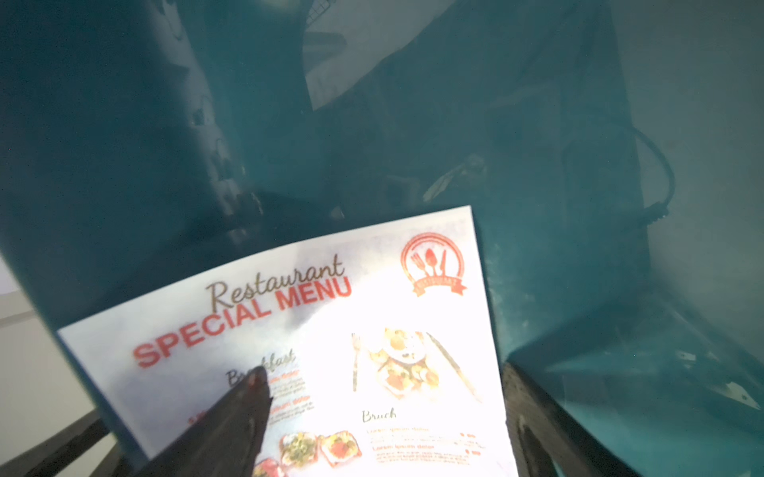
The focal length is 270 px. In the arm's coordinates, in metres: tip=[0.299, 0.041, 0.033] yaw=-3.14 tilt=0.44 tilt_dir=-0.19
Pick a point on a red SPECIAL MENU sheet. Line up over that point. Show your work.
Red SPECIAL MENU sheet: at (356, 312)
Spot straight below the gripper: (394, 367)
Error right in the image ~ -0.015 m
Error up in the image ~ 0.020 m
Image right, in the arm's axes = (cos(yaw), sin(yaw)) = (cos(-3.14), sin(-3.14)) = (-1.000, -0.002)
Image up, in the arm's axes = (-sin(yaw), cos(yaw)) = (0.002, -1.000)
Move = error right * image right + error up * image up = -0.015 * (-1.000, -0.002) + 0.020 * (0.002, -1.000) = (0.015, -0.020) m
New position = tip + move = (0.299, 0.041) + (0.015, -0.020) = (0.314, 0.021) m
Distance to move = sqrt(0.015**2 + (-0.020)**2) = 0.025 m
Lined up to begin with (within 0.02 m)? 0.025 >= 0.02, so no
